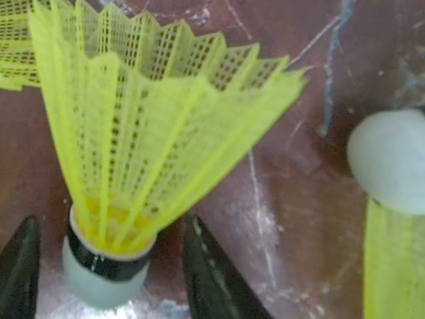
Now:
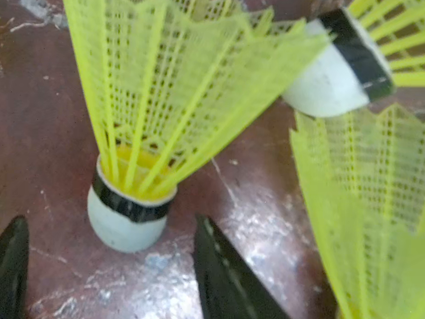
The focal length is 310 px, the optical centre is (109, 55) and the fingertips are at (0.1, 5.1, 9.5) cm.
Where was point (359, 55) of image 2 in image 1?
out of view
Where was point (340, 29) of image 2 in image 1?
out of view
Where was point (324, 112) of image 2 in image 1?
[405, 207]
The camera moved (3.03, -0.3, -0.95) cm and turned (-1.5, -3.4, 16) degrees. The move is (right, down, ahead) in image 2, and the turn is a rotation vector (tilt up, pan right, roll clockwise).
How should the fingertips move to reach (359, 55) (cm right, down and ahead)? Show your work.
Same point in image 1: out of view, so can't triangulate
Depth ≈ 7.8 cm
Right of the camera = (x - centre x) * depth / focal length = (359 - 109) * 7.8 / 310 = 6.3 cm
Down from the camera = (y - centre y) * depth / focal length = (55 - 55) * 7.8 / 310 = 0.0 cm
Offset = (right, down, depth) - fingertips = (6.3, 0.0, 7.8) - (0.1, 5.1, 9.5) = (6.2, -5.1, -1.7) cm
Would the fingertips close on that exact spot? no
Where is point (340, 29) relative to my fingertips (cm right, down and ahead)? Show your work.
Same point in image 1: out of view, so can't triangulate
Depth ≈ 8.2 cm
Right of the camera = (x - centre x) * depth / focal length = (340 - 109) * 8.2 / 310 = 6.1 cm
Down from the camera = (y - centre y) * depth / focal length = (29 - 55) * 8.2 / 310 = -0.7 cm
Offset = (right, down, depth) - fingertips = (6.1, -0.7, 8.2) - (0.1, 5.1, 9.5) = (6.0, -5.8, -1.3) cm
Would the fingertips close on that exact spot? no
